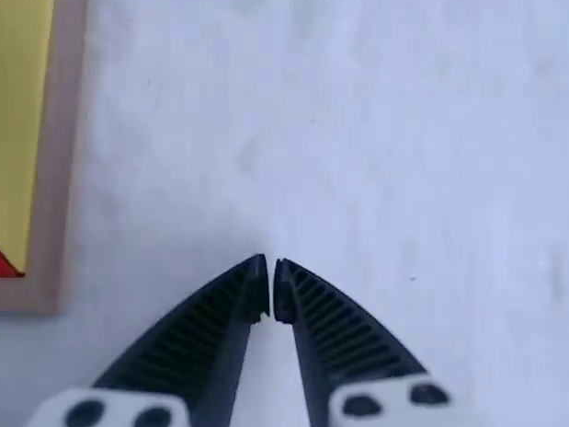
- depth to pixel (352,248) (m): 0.150
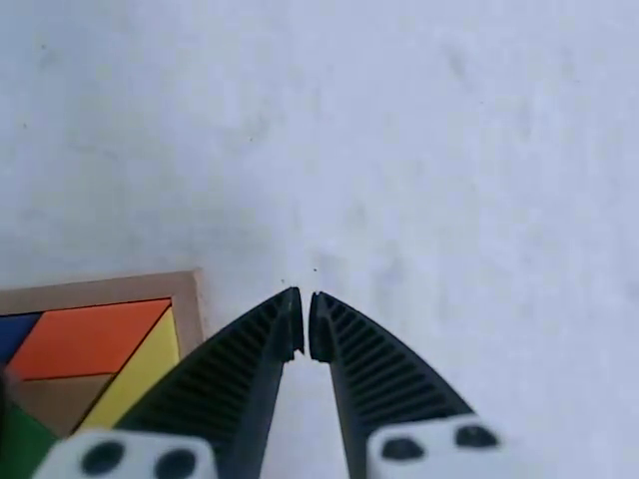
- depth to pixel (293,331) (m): 0.123
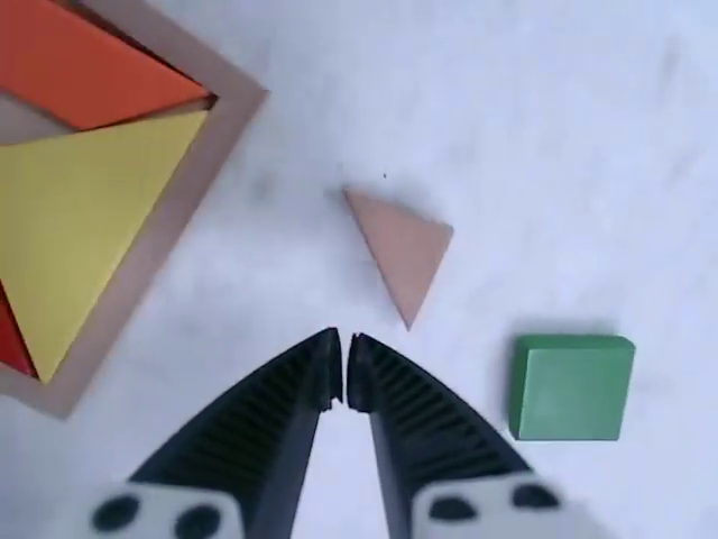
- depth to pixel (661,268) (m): 0.159
